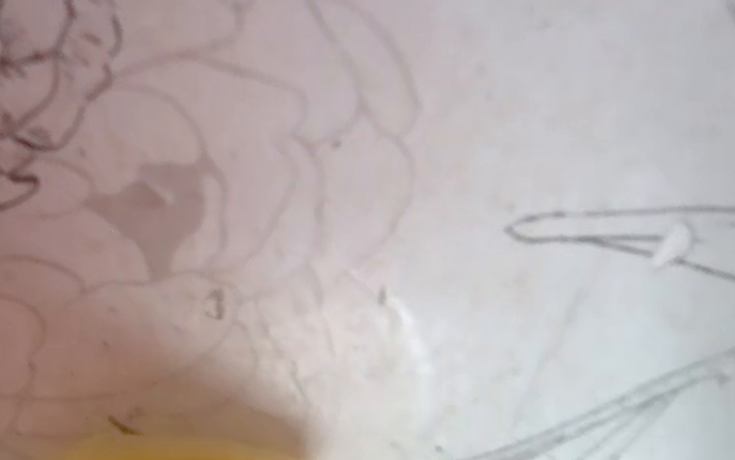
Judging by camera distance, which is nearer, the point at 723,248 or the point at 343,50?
the point at 343,50

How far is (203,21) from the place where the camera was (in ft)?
0.22

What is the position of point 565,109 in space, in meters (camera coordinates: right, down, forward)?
(0.021, -0.013, 0.088)

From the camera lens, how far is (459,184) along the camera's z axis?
8.6cm

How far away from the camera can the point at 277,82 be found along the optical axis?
2.87 inches

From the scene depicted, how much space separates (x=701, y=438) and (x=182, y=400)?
3.30 inches

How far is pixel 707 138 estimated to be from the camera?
3.85 inches

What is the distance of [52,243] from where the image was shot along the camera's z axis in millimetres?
67

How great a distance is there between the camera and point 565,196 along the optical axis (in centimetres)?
9.2

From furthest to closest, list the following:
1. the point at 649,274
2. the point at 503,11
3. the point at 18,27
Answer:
the point at 649,274, the point at 503,11, the point at 18,27

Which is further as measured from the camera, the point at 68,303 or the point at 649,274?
the point at 649,274

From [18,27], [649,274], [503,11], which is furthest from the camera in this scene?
[649,274]

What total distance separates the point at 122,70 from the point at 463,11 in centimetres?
3.8

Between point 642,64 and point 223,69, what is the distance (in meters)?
0.05

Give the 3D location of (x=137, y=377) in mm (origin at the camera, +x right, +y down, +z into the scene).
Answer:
(-29, 17, 76)

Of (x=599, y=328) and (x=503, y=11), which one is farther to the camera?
(x=599, y=328)

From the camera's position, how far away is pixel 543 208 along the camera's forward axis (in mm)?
92

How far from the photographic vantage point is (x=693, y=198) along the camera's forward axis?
3.95 inches

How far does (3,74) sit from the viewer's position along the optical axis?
0.06 metres

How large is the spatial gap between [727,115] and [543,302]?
2.9 cm

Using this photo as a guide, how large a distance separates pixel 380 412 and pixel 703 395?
5.2 centimetres

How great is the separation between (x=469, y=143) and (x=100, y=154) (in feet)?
0.14

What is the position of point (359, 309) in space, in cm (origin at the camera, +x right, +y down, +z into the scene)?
(-0.2, 1.0, 8.6)
